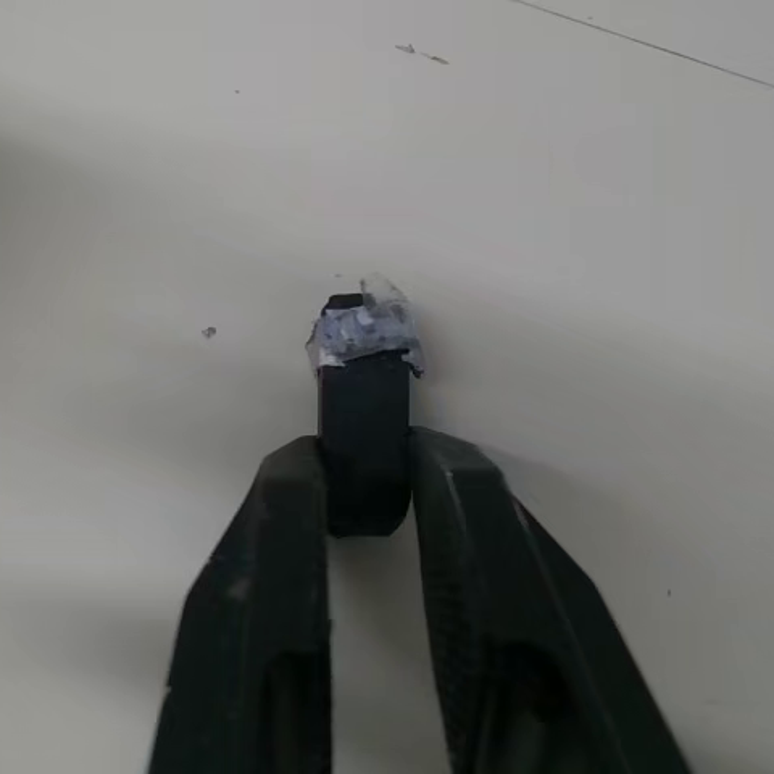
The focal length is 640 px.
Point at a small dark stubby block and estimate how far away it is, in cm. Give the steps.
Location: (363, 394)
Endpoints: (364, 357), (364, 534)
Size in pixels = 534 − 357 = 177 px
Real size ≈ 2.6 cm
Depth = focal length × real size ÷ size in pixels = 640 × 2.6 ÷ 177 = 9.4 cm
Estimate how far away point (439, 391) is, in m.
0.108
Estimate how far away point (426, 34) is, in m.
0.125
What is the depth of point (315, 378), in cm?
10.7
